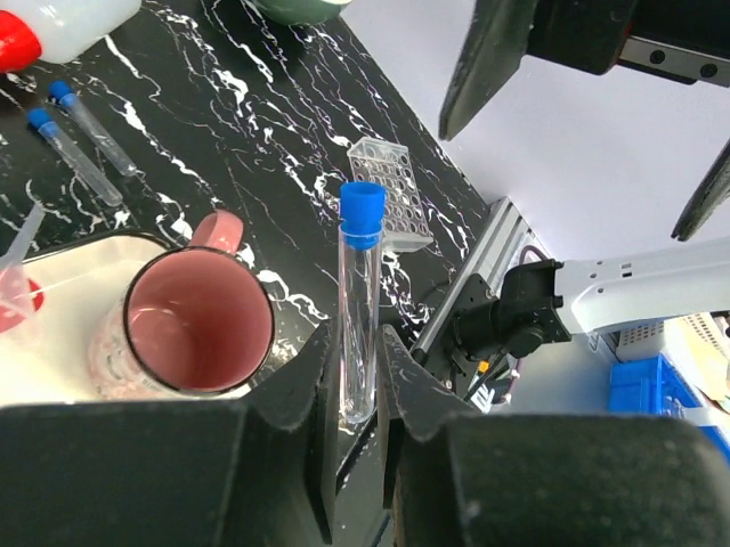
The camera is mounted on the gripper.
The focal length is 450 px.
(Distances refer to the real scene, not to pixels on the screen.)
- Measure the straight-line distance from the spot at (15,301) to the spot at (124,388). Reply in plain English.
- The 3D distance between the spot at (15,301) and the spot at (124,388) comes to 108 mm.
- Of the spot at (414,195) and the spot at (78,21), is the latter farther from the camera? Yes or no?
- No
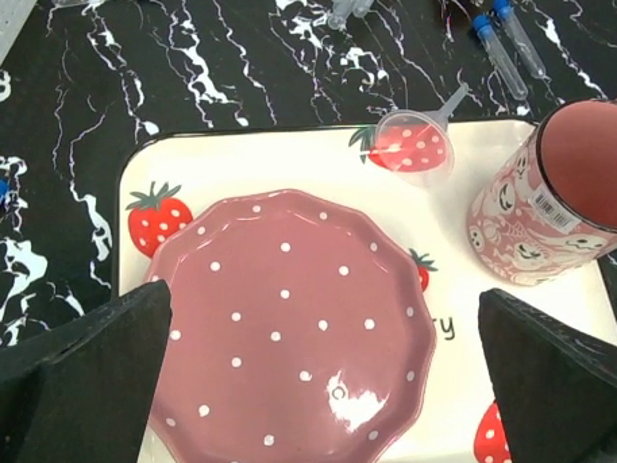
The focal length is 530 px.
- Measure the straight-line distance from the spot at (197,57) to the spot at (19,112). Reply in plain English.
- The 3D distance between the spot at (197,57) and the spot at (19,112) comes to 144 mm.
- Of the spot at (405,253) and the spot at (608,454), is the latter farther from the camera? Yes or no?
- No
